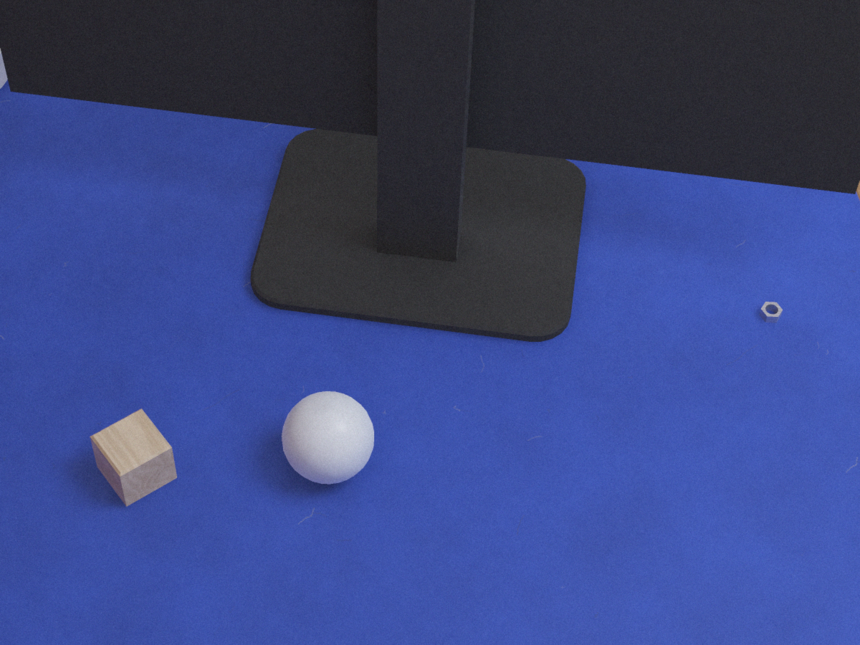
Query: I need to know: is the ball located at <327, 437> over 200 cm from the camera? True or false?
Result: False.
Query: Where along the depth axis is the monitor located at <453, 97>, counting from the camera in cm? Tell me briefly.
Result: I'd estimate 99.1 cm.
Query: Depth of the block located at <134, 456> from the viewer in cm? Tell me briefly.
Result: Looks like 97.1 cm.
Query: depth from camera for pixel <403, 257>
Answer in cm. Tell me briefly.
Result: Somewhere near 111.1 cm.
Query: Tell me the distance between the camera and the nut located at <772, 308>. Answer in cm. Tell me briefly.
Result: 110.0 cm or so.
Query: Can you tell if pixel <197, 119> is closer to the camera than pixel <795, 421>? True or false?
Result: False.
Query: what is distance of pixel <115, 102> to the camera
Answer in cm. Tell me briefly.
Result: Looks like 107.5 cm.
